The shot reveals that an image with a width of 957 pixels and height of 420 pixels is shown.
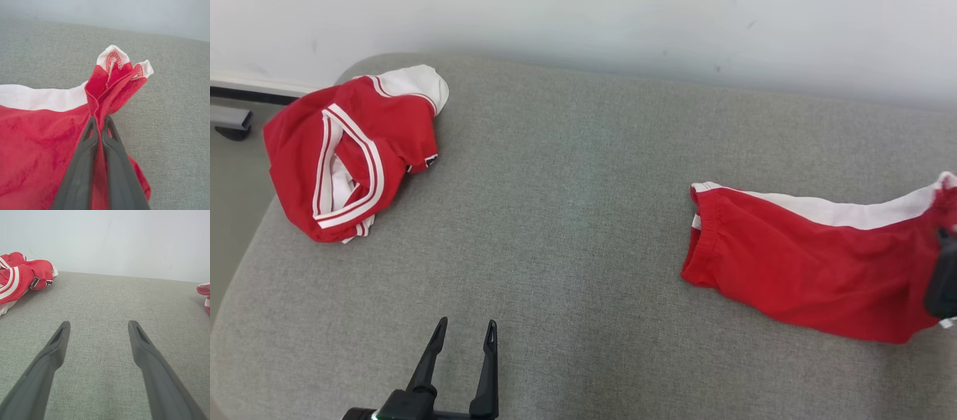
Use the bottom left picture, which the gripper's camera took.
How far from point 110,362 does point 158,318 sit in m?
0.130

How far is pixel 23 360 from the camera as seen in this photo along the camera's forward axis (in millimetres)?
184

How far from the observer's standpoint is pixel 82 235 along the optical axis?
0.552 m

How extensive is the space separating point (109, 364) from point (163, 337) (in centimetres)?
10.1

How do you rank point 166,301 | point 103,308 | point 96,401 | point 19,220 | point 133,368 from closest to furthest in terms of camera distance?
point 96,401, point 133,368, point 103,308, point 166,301, point 19,220

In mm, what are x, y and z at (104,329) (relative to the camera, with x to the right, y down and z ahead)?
(-1, 23, 233)

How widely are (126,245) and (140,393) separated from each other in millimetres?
546

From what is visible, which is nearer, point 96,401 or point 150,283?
point 96,401

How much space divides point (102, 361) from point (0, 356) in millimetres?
145

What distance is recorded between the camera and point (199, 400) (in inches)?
6.42

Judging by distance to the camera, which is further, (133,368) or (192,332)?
(192,332)

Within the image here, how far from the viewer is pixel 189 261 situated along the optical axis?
59.0 cm

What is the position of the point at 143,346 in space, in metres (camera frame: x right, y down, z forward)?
(0.023, 0.019, 0.085)

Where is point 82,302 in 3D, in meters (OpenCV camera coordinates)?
(-0.047, -0.025, 0.290)

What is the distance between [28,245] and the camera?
576mm

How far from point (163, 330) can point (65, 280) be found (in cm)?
28.6

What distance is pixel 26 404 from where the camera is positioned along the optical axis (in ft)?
0.166

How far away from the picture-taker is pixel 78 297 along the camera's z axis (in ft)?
1.007

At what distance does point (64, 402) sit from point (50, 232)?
605 millimetres

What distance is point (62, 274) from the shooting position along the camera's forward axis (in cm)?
43.5

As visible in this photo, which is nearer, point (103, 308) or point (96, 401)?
point (96, 401)

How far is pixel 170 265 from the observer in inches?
23.71

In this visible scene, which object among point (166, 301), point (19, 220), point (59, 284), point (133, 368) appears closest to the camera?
point (133, 368)
